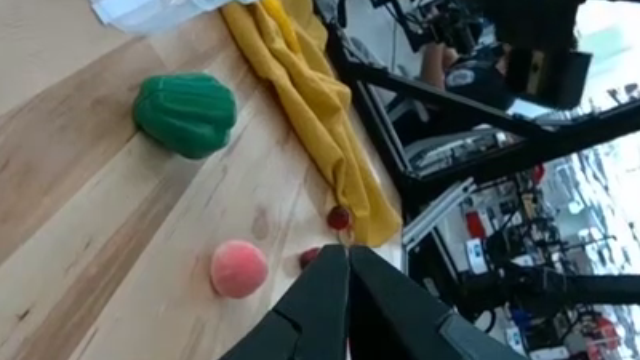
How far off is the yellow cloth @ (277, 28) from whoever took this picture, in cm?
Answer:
49.8 centimeters.
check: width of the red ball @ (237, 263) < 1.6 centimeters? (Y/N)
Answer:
N.
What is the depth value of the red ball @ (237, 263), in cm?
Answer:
30.2 centimeters.
